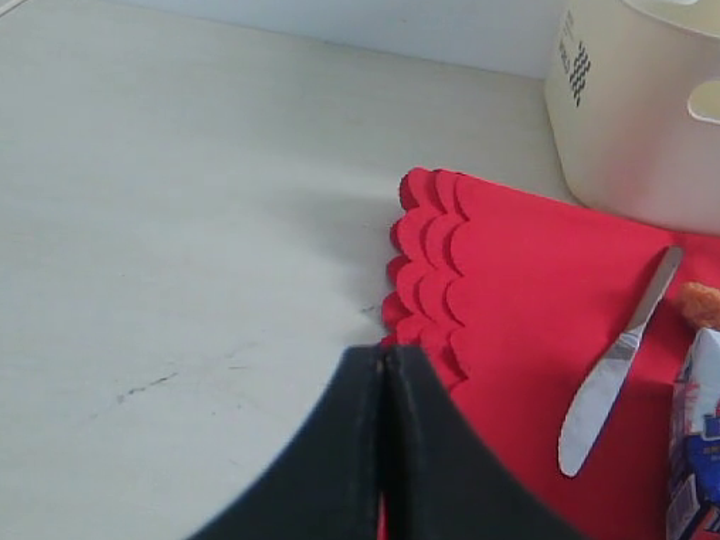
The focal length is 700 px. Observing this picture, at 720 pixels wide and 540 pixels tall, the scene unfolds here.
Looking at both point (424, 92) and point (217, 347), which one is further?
point (424, 92)

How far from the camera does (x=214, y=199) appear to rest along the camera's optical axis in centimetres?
45.3

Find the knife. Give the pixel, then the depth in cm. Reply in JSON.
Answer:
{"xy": [614, 369], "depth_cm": 36.6}

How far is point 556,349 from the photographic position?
0.38 meters

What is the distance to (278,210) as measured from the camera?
45.3 cm

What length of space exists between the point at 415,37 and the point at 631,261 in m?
0.32

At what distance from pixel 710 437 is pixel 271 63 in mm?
468

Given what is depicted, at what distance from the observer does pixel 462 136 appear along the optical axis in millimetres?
560

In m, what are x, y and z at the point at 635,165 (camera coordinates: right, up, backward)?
(0.181, 0.069, -0.451)

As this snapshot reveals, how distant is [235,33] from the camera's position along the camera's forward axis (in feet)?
2.14

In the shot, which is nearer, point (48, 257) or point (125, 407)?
point (125, 407)

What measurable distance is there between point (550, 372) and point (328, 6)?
42.8 cm

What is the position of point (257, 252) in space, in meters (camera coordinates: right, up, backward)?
(-0.061, 0.010, -0.418)

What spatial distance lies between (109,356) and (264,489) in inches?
11.62

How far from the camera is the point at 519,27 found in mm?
630

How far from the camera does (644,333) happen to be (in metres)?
0.40

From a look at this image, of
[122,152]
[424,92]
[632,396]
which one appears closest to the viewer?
[632,396]

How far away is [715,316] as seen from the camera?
379 millimetres
